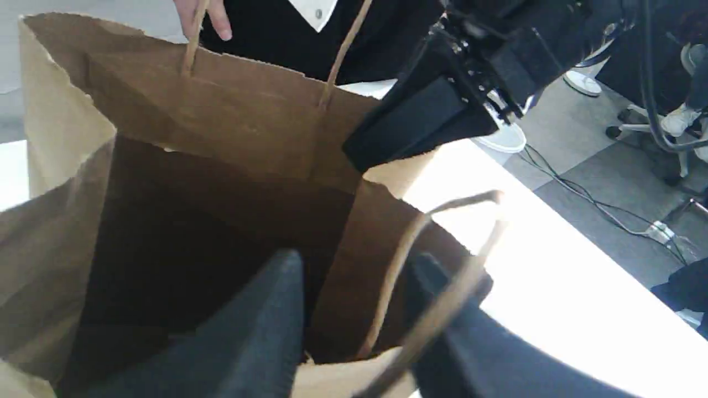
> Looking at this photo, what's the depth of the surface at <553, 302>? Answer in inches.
Roughly 22.0 inches.
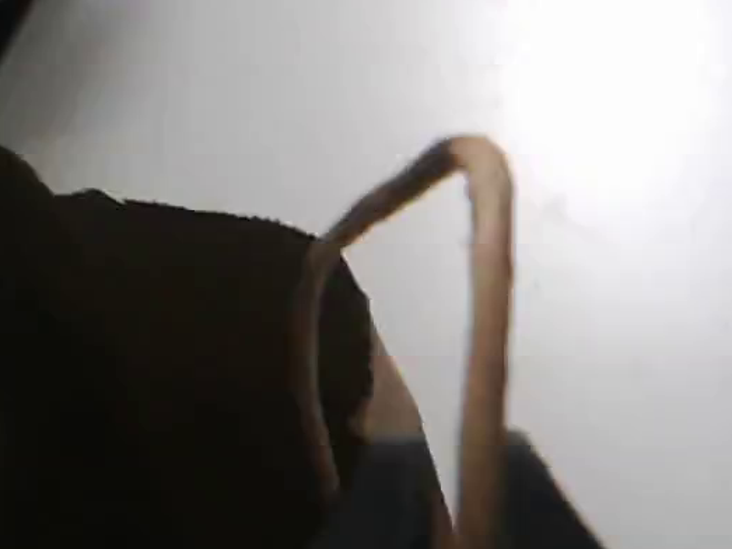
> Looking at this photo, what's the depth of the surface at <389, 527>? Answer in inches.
Roughly 3.8 inches.
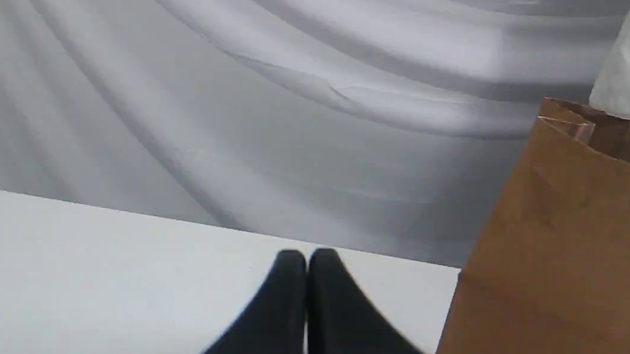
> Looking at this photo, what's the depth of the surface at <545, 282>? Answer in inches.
Roughly 14.0 inches.
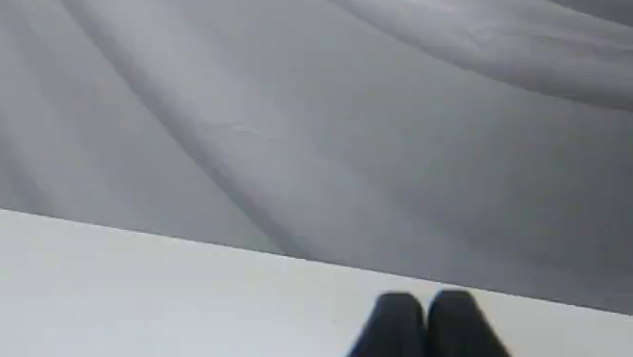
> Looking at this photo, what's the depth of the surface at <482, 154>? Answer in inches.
Roughly 47.5 inches.
